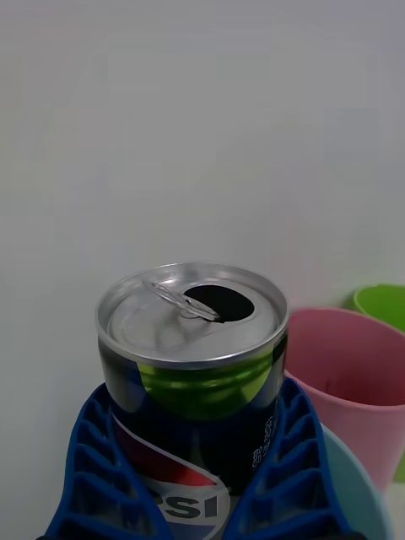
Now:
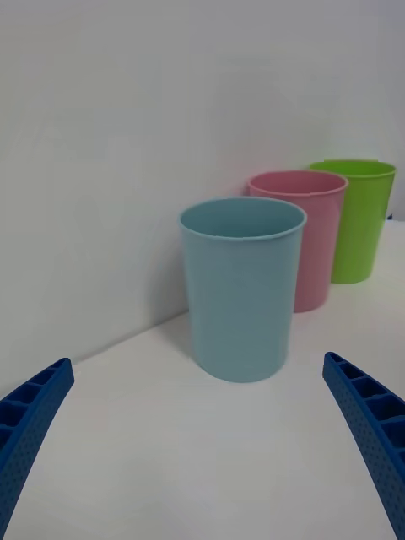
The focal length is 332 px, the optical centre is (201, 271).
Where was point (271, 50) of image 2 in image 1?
[322, 137]
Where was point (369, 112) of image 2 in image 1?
out of view
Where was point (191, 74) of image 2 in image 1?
[182, 172]
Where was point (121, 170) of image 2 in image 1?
[21, 339]
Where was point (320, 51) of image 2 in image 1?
[390, 143]
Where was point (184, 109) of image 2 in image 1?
[163, 228]
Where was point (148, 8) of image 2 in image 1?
[106, 53]
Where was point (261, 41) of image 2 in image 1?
[310, 124]
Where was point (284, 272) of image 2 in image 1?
out of view
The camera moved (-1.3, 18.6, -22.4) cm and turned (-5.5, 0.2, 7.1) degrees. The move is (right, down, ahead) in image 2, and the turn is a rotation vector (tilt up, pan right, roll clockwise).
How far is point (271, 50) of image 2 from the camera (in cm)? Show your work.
Match in image 1: (322, 137)
Lens distortion: small
With the camera's turn undone = (322, 137) rotated by (5.5, -0.2, -7.1) degrees = (306, 84)
Parallax in x = 306 - 271 = 35 px
Pixels from centre = 306 - 201 = 105 px
Depth = (focal length × move right - pixels from centre × move ahead) / parallax = (332 × (-1.3) - 105 × (-22.4)) / 35 = (-431.6 - (-2352)) / 35 = 1920.4 / 35 = 54.9 cm
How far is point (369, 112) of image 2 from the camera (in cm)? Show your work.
Match in image 1: out of view, so can't triangulate
Depth by eye ≈ 75.9 cm
